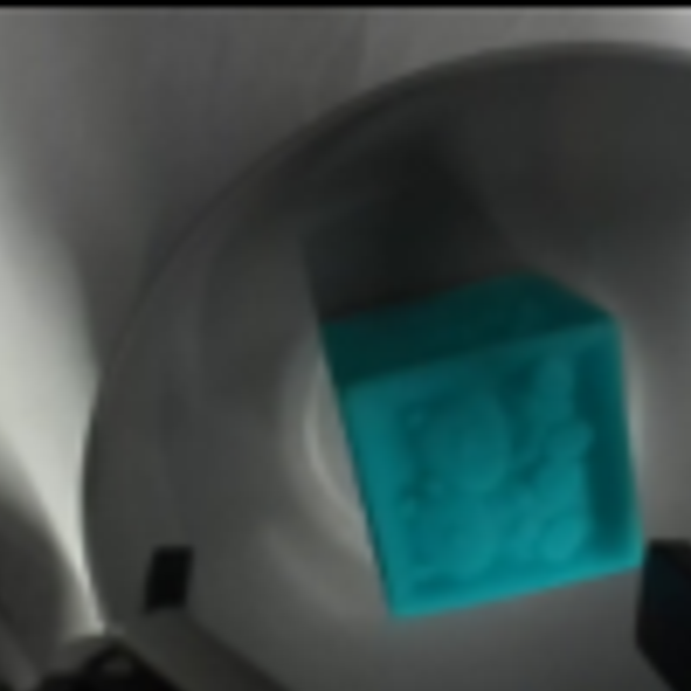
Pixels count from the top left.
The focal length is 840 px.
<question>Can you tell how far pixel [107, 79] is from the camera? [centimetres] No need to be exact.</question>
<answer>About 20 centimetres.</answer>
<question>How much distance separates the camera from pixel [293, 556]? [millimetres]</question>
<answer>About 222 millimetres.</answer>
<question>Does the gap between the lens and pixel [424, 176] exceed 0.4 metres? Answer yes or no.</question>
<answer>No.</answer>
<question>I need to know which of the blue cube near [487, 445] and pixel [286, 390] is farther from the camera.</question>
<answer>Pixel [286, 390].</answer>
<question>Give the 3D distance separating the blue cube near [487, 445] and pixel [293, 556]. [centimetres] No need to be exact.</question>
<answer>About 7 centimetres.</answer>
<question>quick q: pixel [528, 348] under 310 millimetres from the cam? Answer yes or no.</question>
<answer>Yes.</answer>
